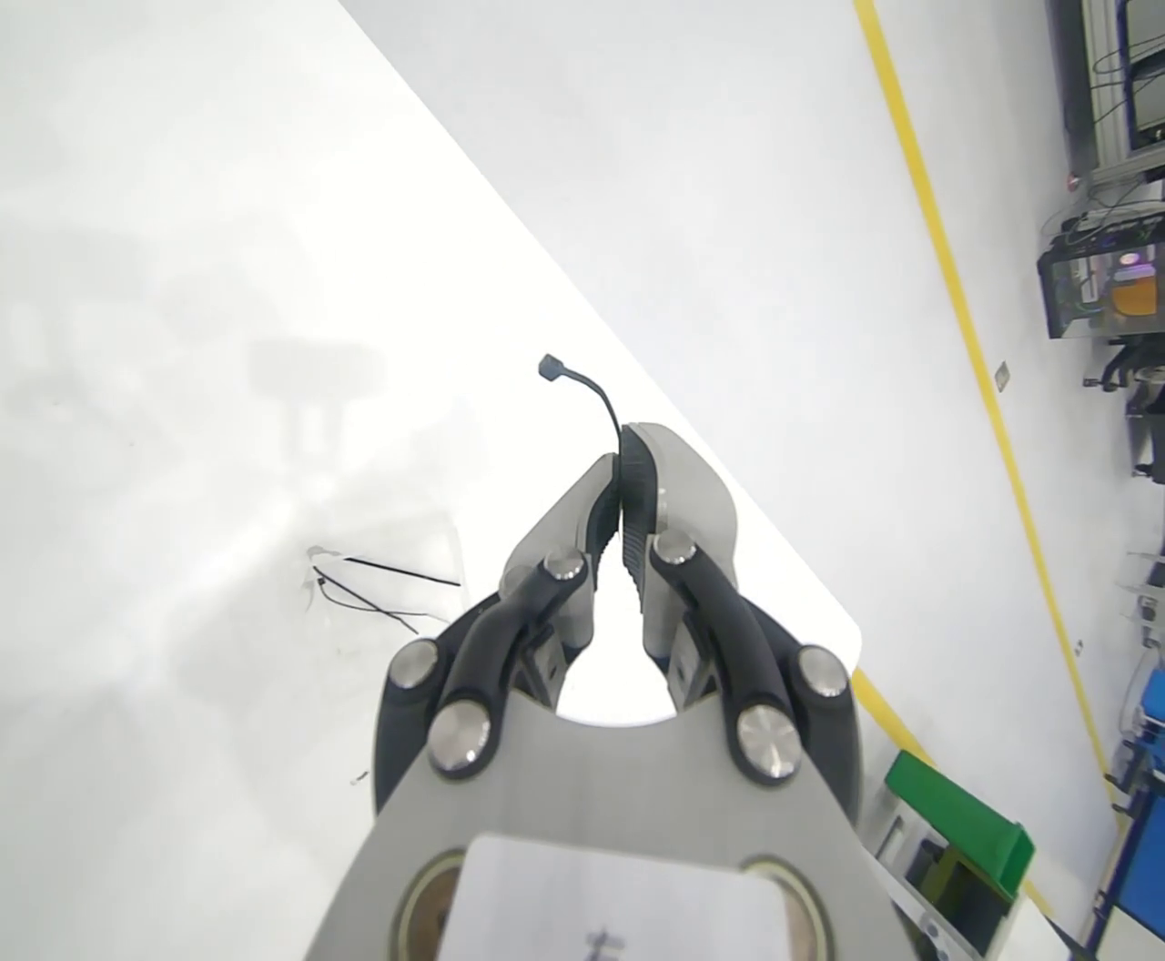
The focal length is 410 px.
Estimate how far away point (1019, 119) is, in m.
1.762
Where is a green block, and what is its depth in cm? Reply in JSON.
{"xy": [997, 845], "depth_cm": 159.0}
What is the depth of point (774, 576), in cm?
48.5
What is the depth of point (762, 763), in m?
0.057
